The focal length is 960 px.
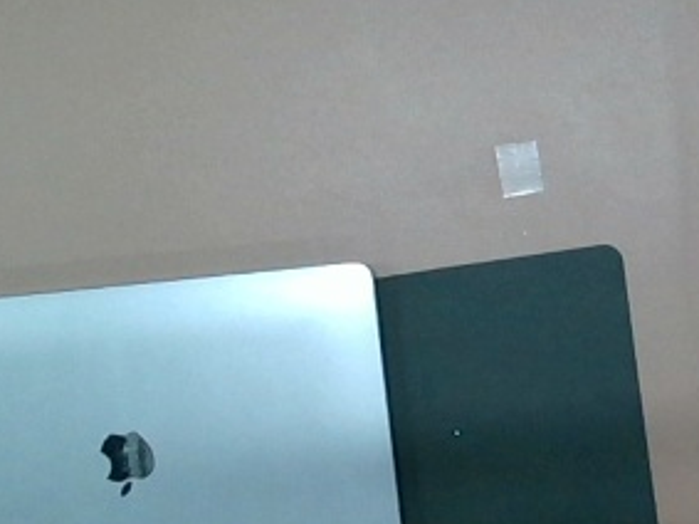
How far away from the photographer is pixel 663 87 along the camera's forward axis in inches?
21.30

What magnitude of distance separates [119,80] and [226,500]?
250 millimetres

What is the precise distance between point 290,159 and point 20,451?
230 millimetres

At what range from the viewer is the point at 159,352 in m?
0.57

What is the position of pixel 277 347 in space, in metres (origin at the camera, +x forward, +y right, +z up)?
(0.561, -0.039, -0.050)

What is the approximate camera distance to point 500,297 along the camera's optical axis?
0.55m

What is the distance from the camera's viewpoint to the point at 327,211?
57.1 centimetres

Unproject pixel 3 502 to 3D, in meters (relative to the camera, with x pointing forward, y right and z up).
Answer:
(0.586, -0.199, -0.142)

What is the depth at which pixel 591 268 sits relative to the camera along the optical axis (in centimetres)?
54.6

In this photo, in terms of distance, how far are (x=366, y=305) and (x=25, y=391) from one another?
0.668 feet

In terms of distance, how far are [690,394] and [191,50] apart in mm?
352

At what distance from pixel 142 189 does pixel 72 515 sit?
19.4 centimetres

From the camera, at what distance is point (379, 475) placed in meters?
0.55

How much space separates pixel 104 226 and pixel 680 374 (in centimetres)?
34.8

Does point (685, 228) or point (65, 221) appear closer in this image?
point (685, 228)

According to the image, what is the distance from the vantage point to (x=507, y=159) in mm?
555

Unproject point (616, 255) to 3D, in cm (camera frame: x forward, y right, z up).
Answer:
(54.4, 15.5, 0.4)

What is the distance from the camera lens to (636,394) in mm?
542

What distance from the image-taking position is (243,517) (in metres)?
0.56

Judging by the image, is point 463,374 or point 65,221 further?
point 65,221
